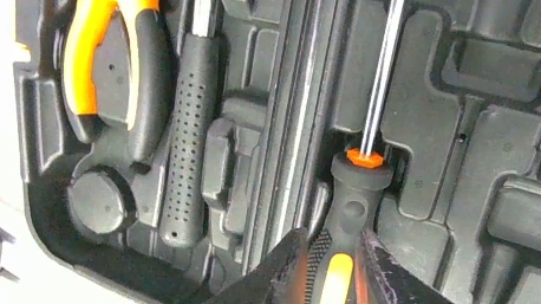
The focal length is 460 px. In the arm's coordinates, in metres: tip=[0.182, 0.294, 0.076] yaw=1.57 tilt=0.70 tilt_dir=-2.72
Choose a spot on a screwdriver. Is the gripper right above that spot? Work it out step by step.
Screwdriver: pixel (349, 209)
Going straight down, the gripper lands at: (368, 200)
Gap right in the picture ≈ -0.008 m
Gap up in the picture ≈ -0.005 m
Picture right, in the arm's axes = (cos(yaw), sin(yaw)) = (cos(1.57), sin(1.57)) = (0.001, 1.000)
Picture up, in the arm's axes = (-sin(yaw), cos(yaw)) = (-1.000, 0.001)
Move = gap right × picture right + gap up × picture up = -0.008 × (0.001, 1.000) + (-0.005) × (-1.000, 0.001) = (0.005, -0.008) m
Goal = tip + move = (0.182, 0.294) + (0.005, -0.008) = (0.187, 0.286) m
Length of the move = √(0.005² + (-0.008)²) = 0.009 m
Lined up (within 0.02 m)? 0.009 < 0.02, so yes
